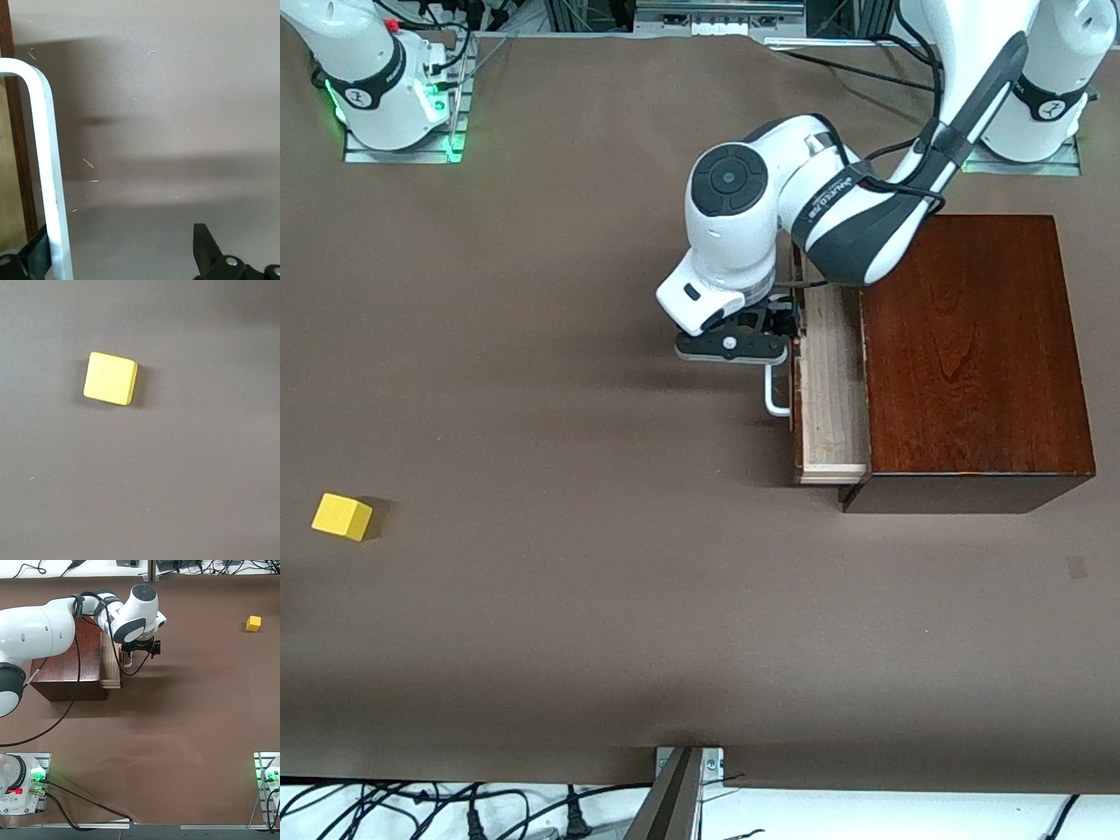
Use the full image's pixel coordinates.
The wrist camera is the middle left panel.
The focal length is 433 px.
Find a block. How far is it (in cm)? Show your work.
Pixel: (111, 378)
Endpoints: (86, 374), (135, 384)
Span in pixels = √((135 - 86)² + (384 - 374)²) = 50 px
Actual span ≈ 5.6 cm
Distance = focal length × actual span / span in pixels = 433 × 5.6 / 50 = 48.5 cm
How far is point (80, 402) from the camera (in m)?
0.532
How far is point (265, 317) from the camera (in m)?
0.506
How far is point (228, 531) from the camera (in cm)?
56.3
